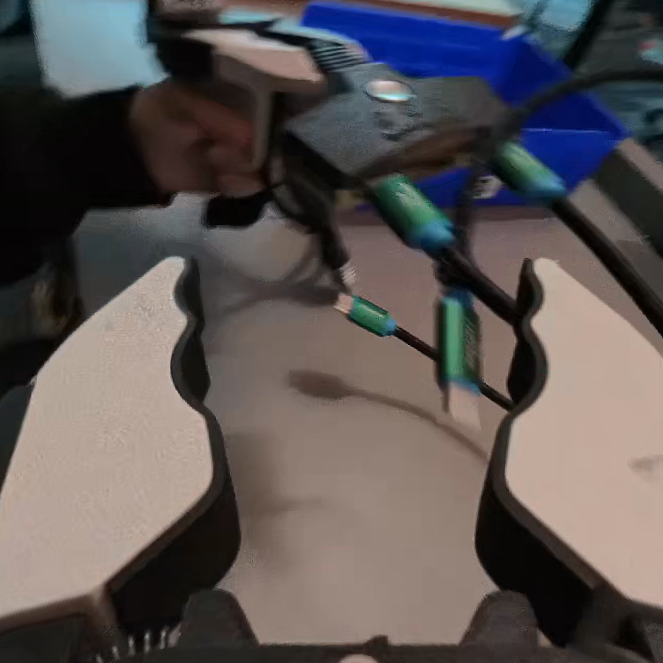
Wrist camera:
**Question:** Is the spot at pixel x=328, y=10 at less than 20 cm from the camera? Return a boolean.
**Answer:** false

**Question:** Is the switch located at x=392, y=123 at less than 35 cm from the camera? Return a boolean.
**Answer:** true

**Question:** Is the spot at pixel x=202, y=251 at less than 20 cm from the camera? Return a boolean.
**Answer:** false

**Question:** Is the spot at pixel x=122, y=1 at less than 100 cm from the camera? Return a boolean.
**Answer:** true

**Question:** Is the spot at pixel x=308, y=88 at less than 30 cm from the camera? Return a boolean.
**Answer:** true

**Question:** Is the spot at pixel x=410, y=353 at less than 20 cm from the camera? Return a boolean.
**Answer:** false

